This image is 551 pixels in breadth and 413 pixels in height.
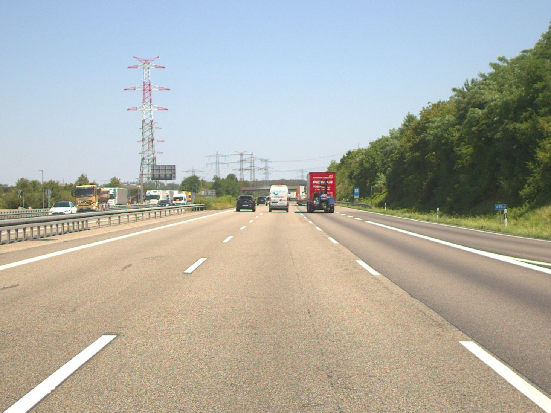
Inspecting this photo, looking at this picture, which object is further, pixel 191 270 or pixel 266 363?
pixel 191 270

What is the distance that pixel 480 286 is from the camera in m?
22.6

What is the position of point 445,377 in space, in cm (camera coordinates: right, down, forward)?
(147, 147, 1112)

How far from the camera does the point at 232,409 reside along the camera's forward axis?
9.42 m

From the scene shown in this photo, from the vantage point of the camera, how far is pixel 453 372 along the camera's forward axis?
11552 mm

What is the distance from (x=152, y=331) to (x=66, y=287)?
6.77 meters

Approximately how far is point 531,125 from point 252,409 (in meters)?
72.1

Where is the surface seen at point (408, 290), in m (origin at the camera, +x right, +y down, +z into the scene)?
(2.23, 1.40, 21.62)

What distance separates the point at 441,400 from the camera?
987 centimetres

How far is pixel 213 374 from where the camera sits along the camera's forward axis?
11299mm

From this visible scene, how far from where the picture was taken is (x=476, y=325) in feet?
51.2

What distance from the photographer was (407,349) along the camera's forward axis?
13.1 metres

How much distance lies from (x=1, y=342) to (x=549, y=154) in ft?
220

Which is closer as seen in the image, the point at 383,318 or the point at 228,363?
the point at 228,363

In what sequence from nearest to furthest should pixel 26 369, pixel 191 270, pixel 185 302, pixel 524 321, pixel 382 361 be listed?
pixel 26 369
pixel 382 361
pixel 524 321
pixel 185 302
pixel 191 270

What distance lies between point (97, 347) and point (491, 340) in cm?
428

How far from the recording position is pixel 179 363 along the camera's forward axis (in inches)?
470

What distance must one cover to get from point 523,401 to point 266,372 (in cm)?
245

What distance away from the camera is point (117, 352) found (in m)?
12.6

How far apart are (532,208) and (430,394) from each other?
216 feet

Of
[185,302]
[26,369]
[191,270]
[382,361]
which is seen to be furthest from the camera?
[191,270]

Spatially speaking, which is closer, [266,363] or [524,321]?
[266,363]

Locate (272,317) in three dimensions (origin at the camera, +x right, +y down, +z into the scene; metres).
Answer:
(-0.04, 1.42, 16.60)
